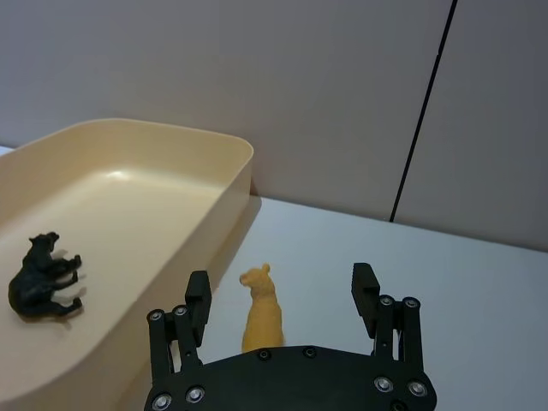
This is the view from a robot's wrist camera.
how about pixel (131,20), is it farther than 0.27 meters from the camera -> Yes.
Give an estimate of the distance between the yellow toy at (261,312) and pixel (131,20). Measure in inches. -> 14.0 inches.
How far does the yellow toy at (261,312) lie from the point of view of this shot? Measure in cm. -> 23.7 centimeters.
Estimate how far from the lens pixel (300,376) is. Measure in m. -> 0.107 meters.
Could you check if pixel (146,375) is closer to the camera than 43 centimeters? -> Yes.
